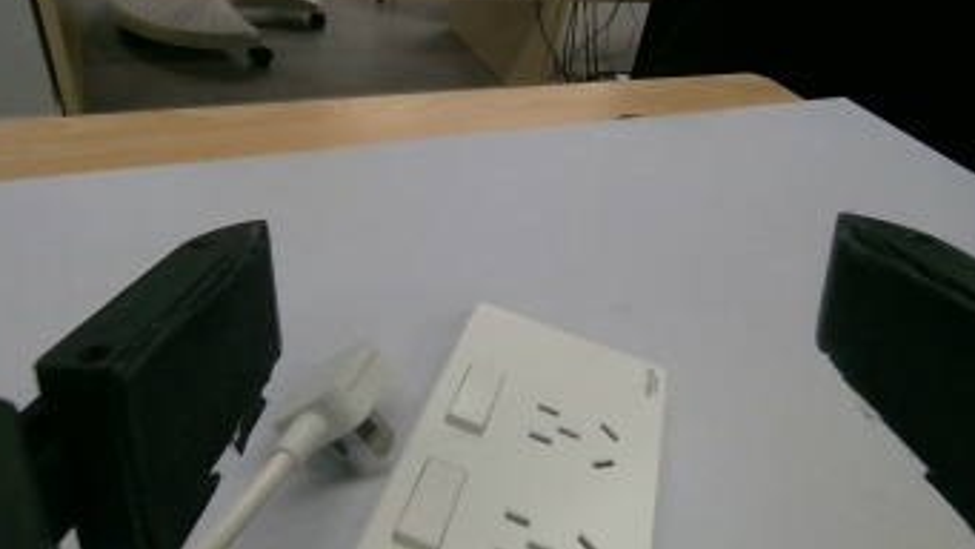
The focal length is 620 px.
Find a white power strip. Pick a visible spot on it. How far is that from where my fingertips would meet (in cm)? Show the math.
Where the fingertips would meet: at (536, 250), depth ≈ 11.4 cm
White power strip: at (527, 470), depth ≈ 20.8 cm
Forward = object depth - fingertip depth = 20.8 - 11.4 = 9.4 cm
Right of the fingertips ≈ 0.5 cm
Down from the fingertips ≈ 8.0 cm
Distance = sqrt(forward^2 + right^2 + down^2) = sqrt(9.4^2 + 0.5^2 + 8.0^2) = 12.4 cm
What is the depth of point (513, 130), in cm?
44.4
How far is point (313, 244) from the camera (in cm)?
31.2
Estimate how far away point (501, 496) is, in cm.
19.9
